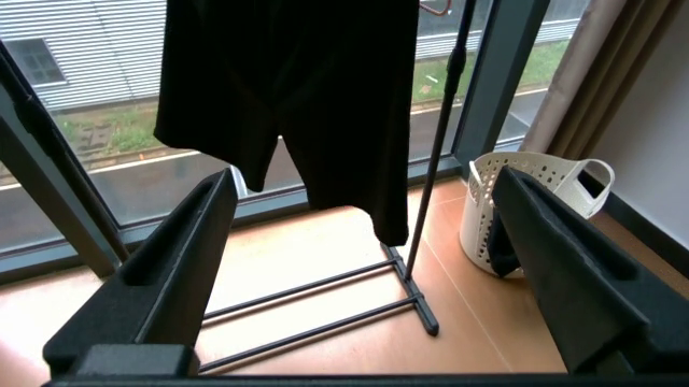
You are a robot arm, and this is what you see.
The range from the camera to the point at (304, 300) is 119.3 centimetres.
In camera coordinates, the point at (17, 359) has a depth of 105.2 centimetres.
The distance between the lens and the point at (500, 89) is 130.5 centimetres.
